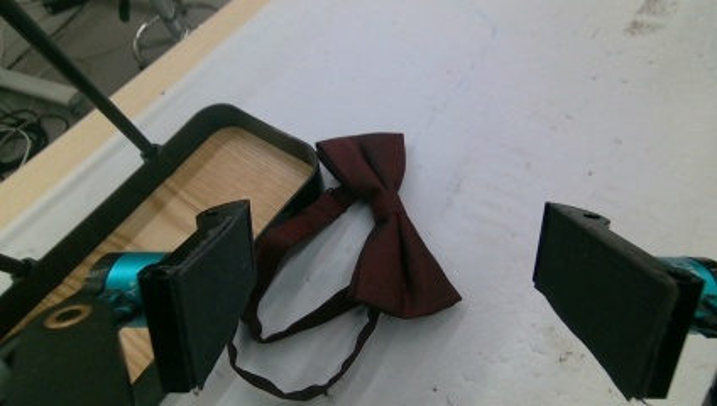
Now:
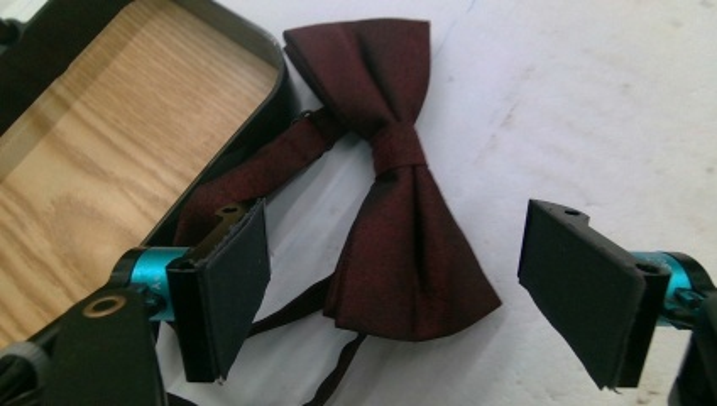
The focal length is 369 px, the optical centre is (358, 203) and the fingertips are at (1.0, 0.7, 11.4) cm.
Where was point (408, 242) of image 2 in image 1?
[397, 257]
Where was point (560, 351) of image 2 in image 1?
[506, 330]
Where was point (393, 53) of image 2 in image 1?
[382, 151]
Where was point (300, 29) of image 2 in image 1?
[325, 141]
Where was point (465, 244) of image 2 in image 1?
[434, 260]
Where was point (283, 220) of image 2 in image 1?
[315, 258]
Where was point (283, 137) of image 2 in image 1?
[315, 203]
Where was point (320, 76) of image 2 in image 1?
[338, 166]
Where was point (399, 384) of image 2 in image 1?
[399, 361]
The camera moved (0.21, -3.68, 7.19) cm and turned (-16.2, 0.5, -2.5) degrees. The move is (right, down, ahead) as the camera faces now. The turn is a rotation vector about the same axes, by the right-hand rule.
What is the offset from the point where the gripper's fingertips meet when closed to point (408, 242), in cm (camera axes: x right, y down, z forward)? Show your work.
In image 1: (397, 257)
Lens distortion: small
With the camera's turn undone = (397, 257) rotated by (16.2, -0.5, 2.5) degrees = (394, 154)
Disparity in y = 154 - 242 = -88 px
Pixels from centre = 154 - 203 = -49 px
Depth = (focal length * move down - pixels from centre * move ahead) / disparity = (369 * (-3.68) - (-49) * 7.19) / (-88) = (-1357.92 - (-352.31)) / (-88) = -1005.61 / (-88) = 11.4 cm
Right of the camera = (x - centre x) * depth / focal length = (408 - 358) * 11.4 / 369 = 1.5 cm
Down from the camera = (y - centre y) * depth / focal length = (242 - 203) * 11.4 / 369 = 1.2 cm
From the fingertips = (right, down, depth) - fingertips = (1.5, 1.2, 11.4) - (1.0, 0.7, 11.4) = (0.5, 0.5, 0.0) cm
Between the fingers? yes
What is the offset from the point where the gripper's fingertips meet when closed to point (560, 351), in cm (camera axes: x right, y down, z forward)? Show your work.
In image 1: (506, 330)
Lens distortion: small
With the camera's turn undone = (506, 330) rotated by (16.2, -0.5, 2.5) degrees = (491, 227)
Disparity in y = 227 - 351 = -124 px
Pixels from centre = 227 - 203 = 24 px
Depth = (focal length * move down - pixels from centre * move ahead) / disparity = (369 * (-3.68) - 24 * 7.19) / (-124) = (-1357.92 - 172.56) / (-124) = -1530.48 / (-124) = 12.3 cm
Right of the camera = (x - centre x) * depth / focal length = (560 - 358) * 12.3 / 369 = 6.7 cm
Down from the camera = (y - centre y) * depth / focal length = (351 - 203) * 12.3 / 369 = 4.9 cm
From the fingertips = (right, down, depth) - fingertips = (6.7, 4.9, 12.3) - (1.0, 0.7, 11.4) = (5.7, 4.2, 0.9) cm
Between the fingers? no
